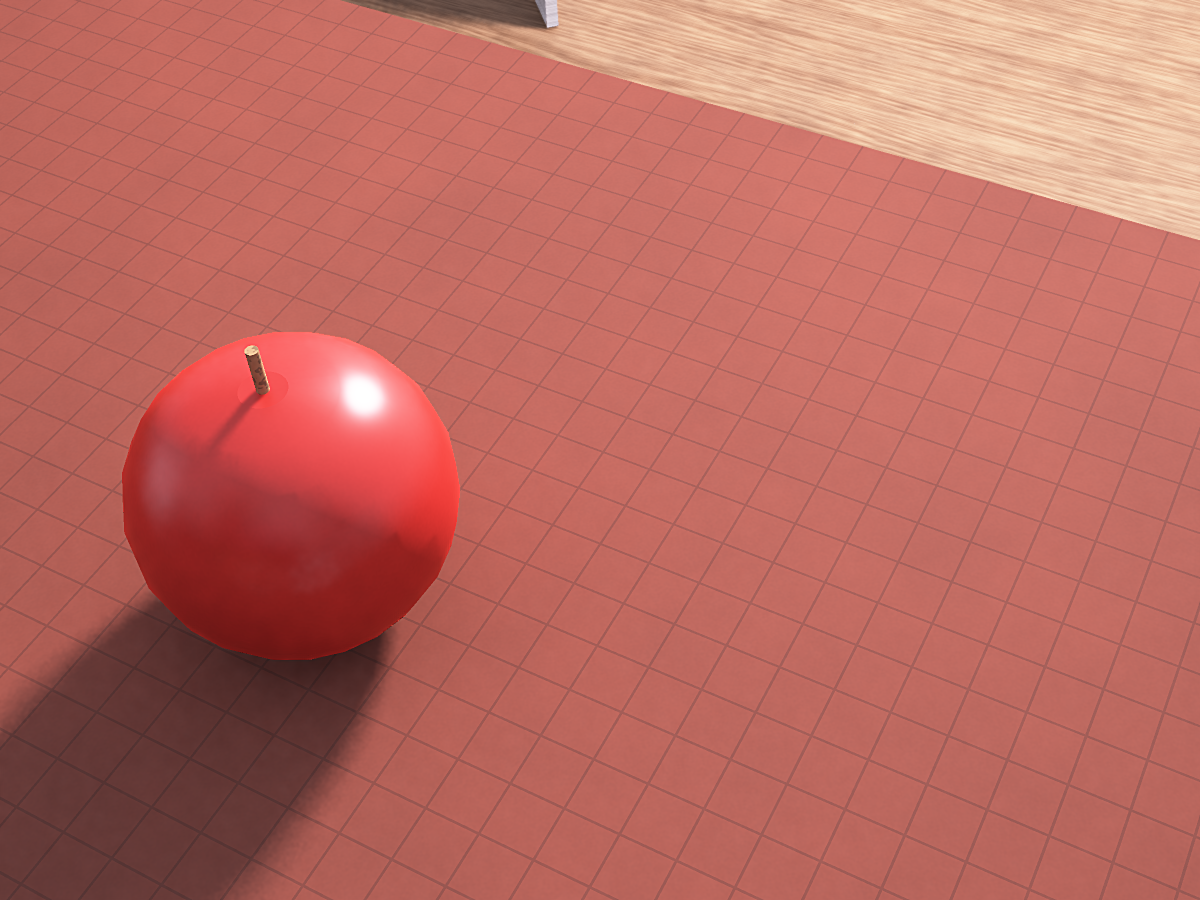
How far is point [315, 417] from where the picture was taken, in cm? Answer: 28.0 centimetres.
For this photo, is point [1020, 358] or point [210, 363] closer to the camera? Answer: Point [210, 363].
I need to know if point [250, 432] is closer than 20 centimetres to the camera. Write 1 for yes and 0 for no. Answer: 0
Find the depth of point [669, 885]. (in cm) Answer: 28.0 centimetres.
Quick sanity check: point [207, 375] more than 13 centimetres out from the camera? Write 1 for yes and 0 for no. Answer: 1
Is the camera more than 50 centimetres away from point [361, 351]? Write 1 for yes and 0 for no. Answer: 0
